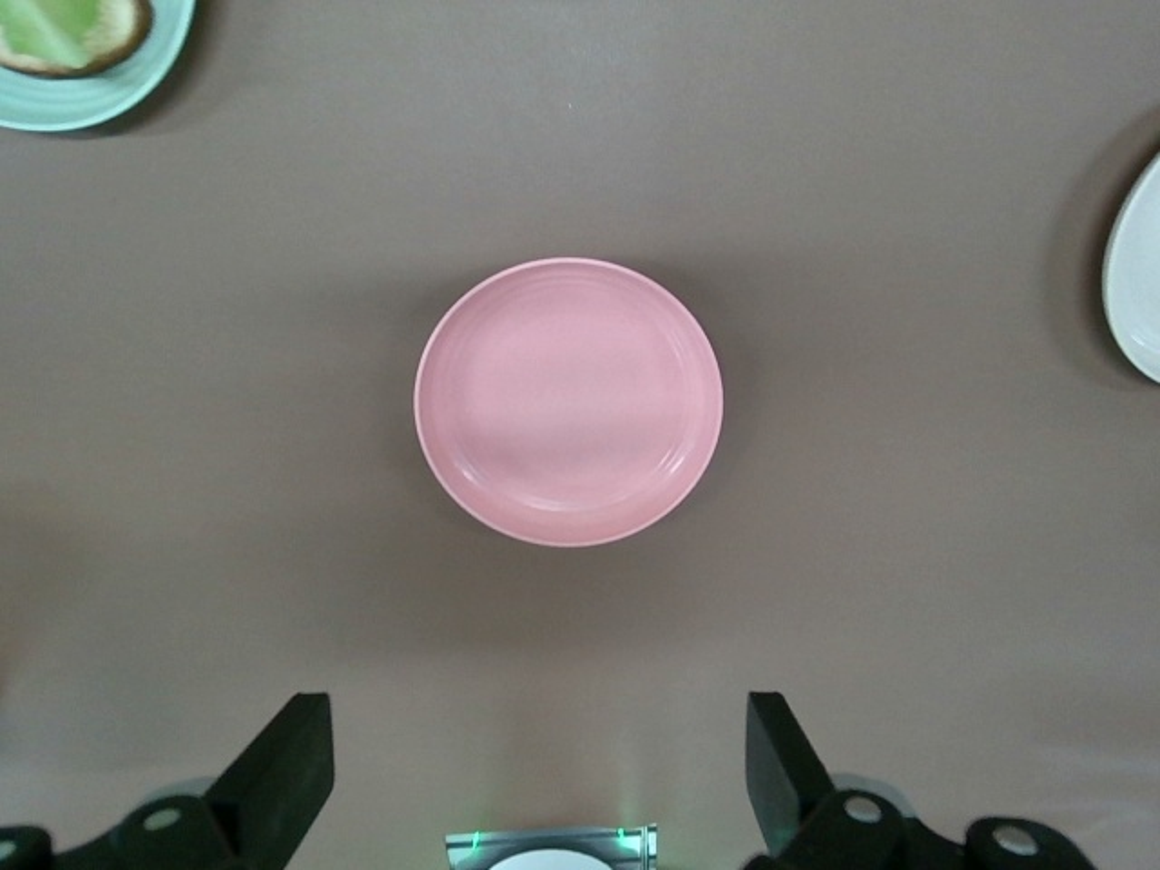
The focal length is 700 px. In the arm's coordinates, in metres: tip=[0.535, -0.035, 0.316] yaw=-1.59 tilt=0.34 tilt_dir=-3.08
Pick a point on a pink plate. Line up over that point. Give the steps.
Pink plate: at (570, 379)
Where the gripper would land: (552, 333)
Gap right in the image ≈ 0.011 m
Gap up in the image ≈ -0.032 m
Image right, in the arm's axes = (cos(yaw), sin(yaw)) = (cos(-1.59), sin(-1.59)) = (-0.019, -1.000)
Image up, in the arm's axes = (-sin(yaw), cos(yaw)) = (1.000, -0.019)
Move = gap right * image right + gap up * image up = 0.011 * (-0.019, -1.000) + (-0.032) * (1.000, -0.019) = (-0.032, -0.010) m
Target = tip + move = (0.535, -0.035) + (-0.032, -0.010) = (0.503, -0.045) m
Distance to move = sqrt((-0.032)^2 + (-0.010)^2) = 0.034 m
Lined up already (within 0.02 m)? 0.034 >= 0.02, so no
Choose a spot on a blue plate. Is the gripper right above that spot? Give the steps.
Blue plate: at (33, 104)
Where the gripper would land: (552, 333)
Gap right in the image ≈ -0.278 m
Gap up in the image ≈ 0.141 m
Image right, in the arm's axes = (cos(yaw), sin(yaw)) = (cos(-1.59), sin(-1.59)) = (-0.019, -1.000)
Image up, in the arm's axes = (-sin(yaw), cos(yaw)) = (1.000, -0.019)
Move = gap right * image right + gap up * image up = -0.278 * (-0.019, -1.000) + 0.141 * (1.000, -0.019) = (0.146, 0.275) m
Target = tip + move = (0.535, -0.035) + (0.146, 0.275) = (0.681, 0.240) m
Distance to move = sqrt(0.146^2 + 0.275^2) = 0.311 m
Lined up (within 0.02 m)? 0.311 >= 0.02, so no
